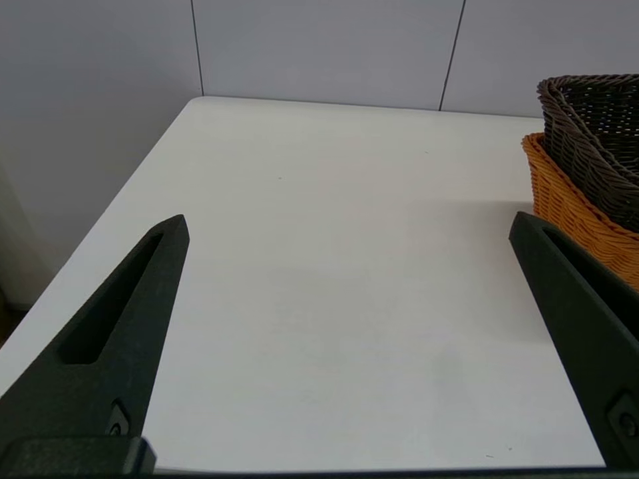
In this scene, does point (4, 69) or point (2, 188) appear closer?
point (4, 69)

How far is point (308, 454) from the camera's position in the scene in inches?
10.66

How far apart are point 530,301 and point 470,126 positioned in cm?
39.9

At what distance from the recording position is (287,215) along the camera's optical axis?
47.0 centimetres

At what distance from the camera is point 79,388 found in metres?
0.068

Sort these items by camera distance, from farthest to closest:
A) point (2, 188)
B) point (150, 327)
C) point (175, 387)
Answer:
point (2, 188), point (175, 387), point (150, 327)

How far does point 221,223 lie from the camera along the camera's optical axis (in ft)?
1.488

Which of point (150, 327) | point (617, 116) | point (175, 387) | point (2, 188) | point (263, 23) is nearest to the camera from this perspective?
point (150, 327)

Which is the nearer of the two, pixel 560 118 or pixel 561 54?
pixel 560 118

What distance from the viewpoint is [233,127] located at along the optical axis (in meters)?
0.634

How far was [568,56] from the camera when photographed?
68.3 cm

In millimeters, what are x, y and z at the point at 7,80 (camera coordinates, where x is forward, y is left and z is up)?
(712, 515, 263)

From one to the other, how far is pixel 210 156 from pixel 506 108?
51.3 cm

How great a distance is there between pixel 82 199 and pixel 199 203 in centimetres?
52.4

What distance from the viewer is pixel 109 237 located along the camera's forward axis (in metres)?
0.421

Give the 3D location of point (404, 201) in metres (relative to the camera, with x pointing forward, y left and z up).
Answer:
(0.508, -0.100, 0.044)

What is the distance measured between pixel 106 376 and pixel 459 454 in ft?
0.879

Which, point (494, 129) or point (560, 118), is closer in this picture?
point (560, 118)

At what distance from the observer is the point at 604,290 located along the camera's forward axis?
0.091m

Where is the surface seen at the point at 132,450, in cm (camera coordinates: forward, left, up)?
(5.8, 2.6, -2.9)

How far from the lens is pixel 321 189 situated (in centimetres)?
51.9

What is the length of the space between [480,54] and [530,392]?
1.830 ft

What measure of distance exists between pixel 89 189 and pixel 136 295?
2.877 feet
